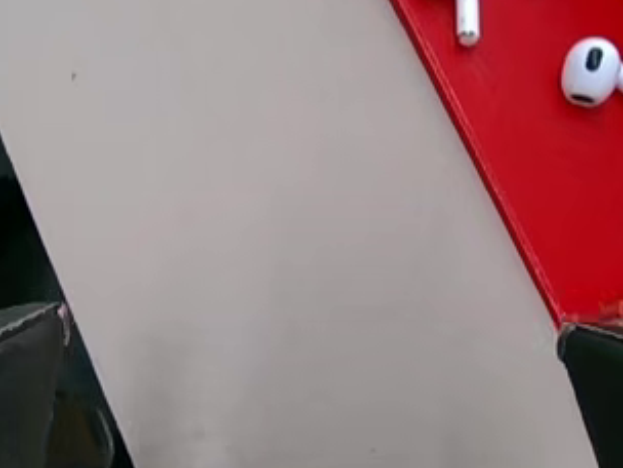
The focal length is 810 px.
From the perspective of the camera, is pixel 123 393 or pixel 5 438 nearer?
pixel 5 438

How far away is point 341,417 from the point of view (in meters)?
0.206

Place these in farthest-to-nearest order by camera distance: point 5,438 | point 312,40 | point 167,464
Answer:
1. point 312,40
2. point 167,464
3. point 5,438

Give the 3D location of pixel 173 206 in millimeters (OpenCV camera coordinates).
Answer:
(-36, -7, 211)

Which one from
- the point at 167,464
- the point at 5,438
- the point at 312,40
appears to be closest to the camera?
the point at 5,438

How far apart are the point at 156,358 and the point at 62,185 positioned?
0.051 meters

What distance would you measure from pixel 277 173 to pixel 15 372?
144mm

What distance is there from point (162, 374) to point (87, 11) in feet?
0.328

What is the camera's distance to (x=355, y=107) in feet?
0.751

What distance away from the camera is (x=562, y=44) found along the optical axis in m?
0.248

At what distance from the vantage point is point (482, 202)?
23.0 cm

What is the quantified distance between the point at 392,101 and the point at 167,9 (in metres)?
0.067

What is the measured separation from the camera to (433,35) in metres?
0.241

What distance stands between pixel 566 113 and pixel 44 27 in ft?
0.489

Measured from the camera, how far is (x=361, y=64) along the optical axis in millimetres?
233

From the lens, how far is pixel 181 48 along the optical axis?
0.222m

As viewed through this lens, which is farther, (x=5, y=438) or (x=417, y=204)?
(x=417, y=204)

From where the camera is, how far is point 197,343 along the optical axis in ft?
0.665

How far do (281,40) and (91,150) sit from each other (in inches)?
2.43

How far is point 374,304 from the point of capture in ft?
0.707

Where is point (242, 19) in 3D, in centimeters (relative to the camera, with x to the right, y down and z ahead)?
(-1.9, -5.9, 22.8)

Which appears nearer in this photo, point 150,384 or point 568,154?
point 150,384

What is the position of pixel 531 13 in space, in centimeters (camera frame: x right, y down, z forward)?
(6.5, -6.5, 24.8)
